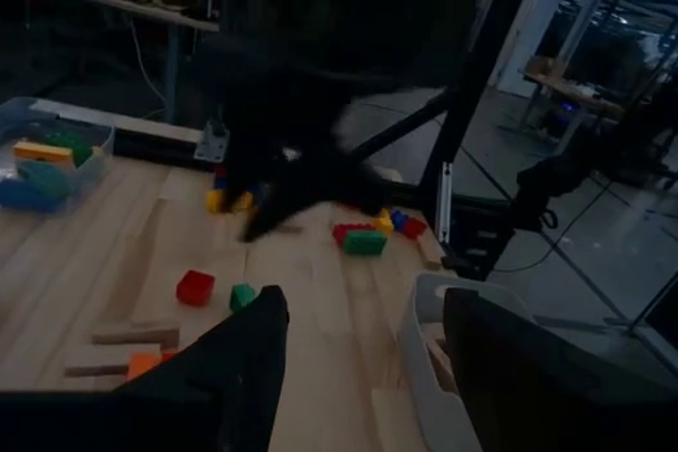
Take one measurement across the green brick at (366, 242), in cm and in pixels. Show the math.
Actual span: about 6.8 cm
Edge pixels: (343, 242), (386, 242)
Span in pixels = 386 - 343 = 43 px
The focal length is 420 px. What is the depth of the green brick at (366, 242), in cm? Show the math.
Depth = focal length * actual span / span in pixels = 420 * 6.8 / 43 = 66.4 cm
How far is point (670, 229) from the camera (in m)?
3.892
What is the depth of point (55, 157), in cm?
54.7
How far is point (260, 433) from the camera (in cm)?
7.9
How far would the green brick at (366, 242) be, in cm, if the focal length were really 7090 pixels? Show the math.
Depth = focal length * actual span / span in pixels = 7090 * 6.8 / 43 = 1121.2 cm
